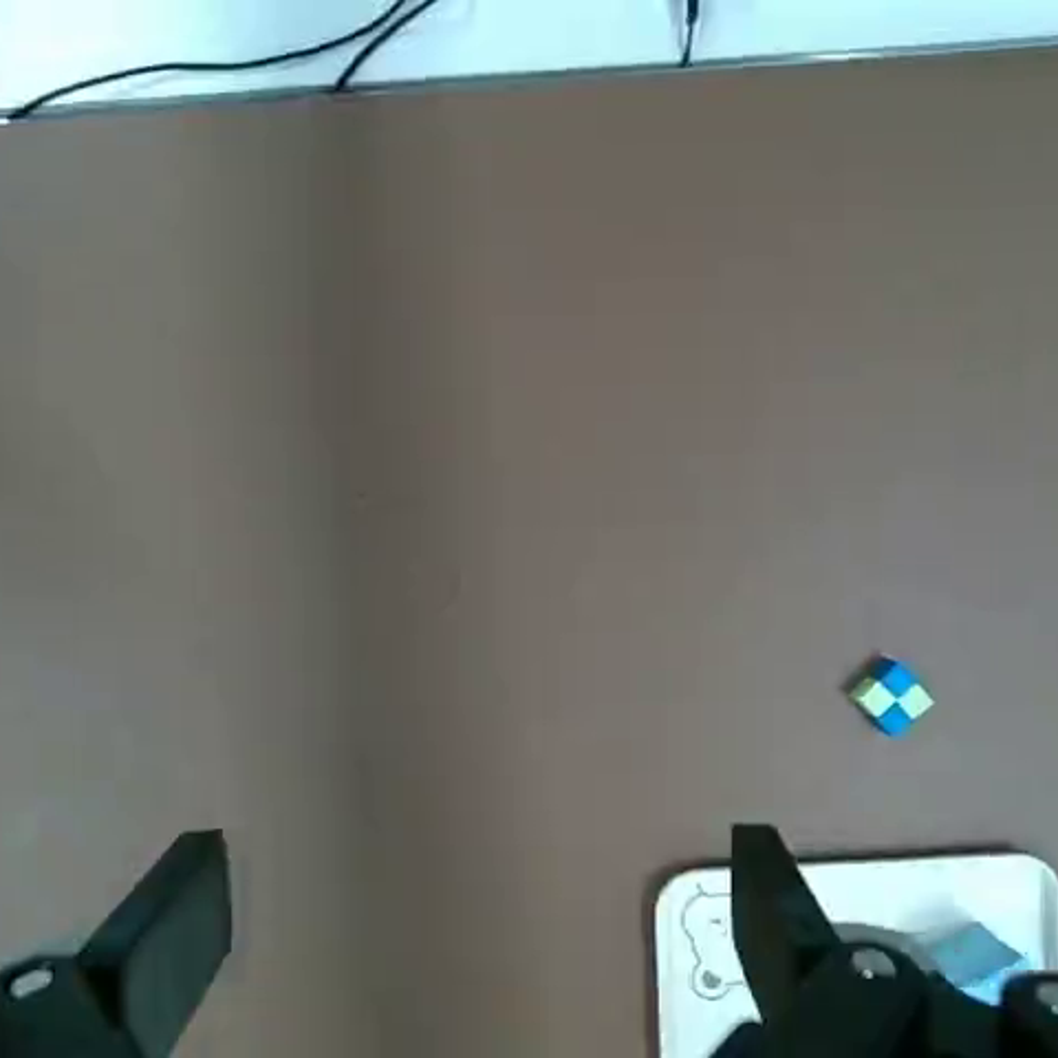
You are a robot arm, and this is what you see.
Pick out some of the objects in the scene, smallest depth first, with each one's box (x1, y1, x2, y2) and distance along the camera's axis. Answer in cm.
- light blue cloth: [924, 924, 1032, 1005], 61.7 cm
- blue green checkered cube: [851, 657, 935, 736], 62.5 cm

